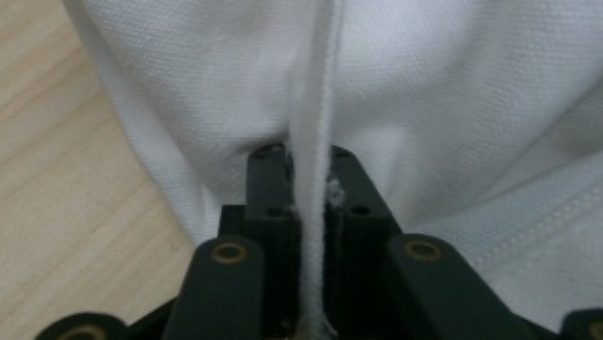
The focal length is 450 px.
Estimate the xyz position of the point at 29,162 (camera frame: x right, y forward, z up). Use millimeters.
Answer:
(-75, 116, 2)

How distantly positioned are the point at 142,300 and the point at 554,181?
4.29 inches

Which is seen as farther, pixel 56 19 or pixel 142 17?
pixel 56 19

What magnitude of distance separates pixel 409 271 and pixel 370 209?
0.016 m

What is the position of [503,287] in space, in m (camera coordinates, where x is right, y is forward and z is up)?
(0.045, 0.106, -0.027)

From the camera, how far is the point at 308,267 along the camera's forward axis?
3.35 inches

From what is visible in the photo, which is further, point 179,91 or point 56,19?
point 56,19

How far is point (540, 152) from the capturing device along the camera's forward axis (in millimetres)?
120

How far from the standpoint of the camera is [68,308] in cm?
11.2

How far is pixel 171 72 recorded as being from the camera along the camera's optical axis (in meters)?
0.098

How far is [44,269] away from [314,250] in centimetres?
7.7

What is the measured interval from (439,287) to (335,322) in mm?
25

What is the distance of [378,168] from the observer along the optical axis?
11.4 centimetres

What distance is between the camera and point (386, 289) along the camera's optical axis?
0.249 feet

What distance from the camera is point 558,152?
121 mm

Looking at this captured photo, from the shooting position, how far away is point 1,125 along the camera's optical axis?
116 millimetres

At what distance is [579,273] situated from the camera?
0.110m

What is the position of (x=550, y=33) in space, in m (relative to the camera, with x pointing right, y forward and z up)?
(0.051, 0.095, 0.028)

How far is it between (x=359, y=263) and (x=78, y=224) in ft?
0.257
